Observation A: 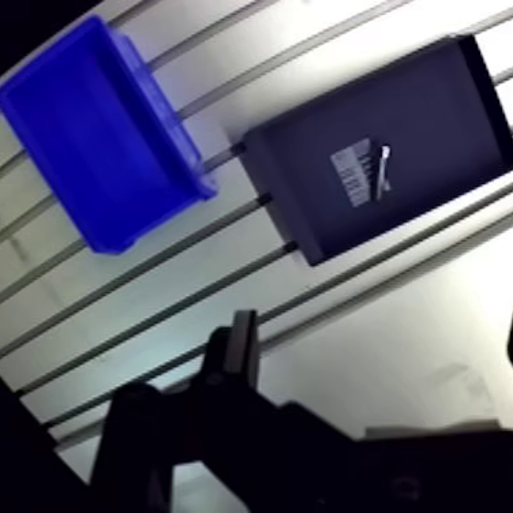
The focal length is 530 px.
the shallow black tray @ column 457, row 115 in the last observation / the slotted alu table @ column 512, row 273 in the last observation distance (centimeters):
16.6
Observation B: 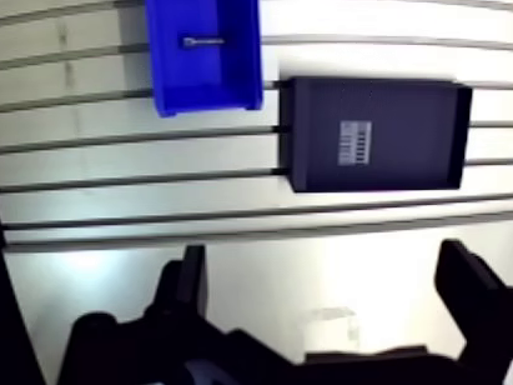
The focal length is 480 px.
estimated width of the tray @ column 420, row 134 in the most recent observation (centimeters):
12.9
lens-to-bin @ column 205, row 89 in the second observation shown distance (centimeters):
49.6
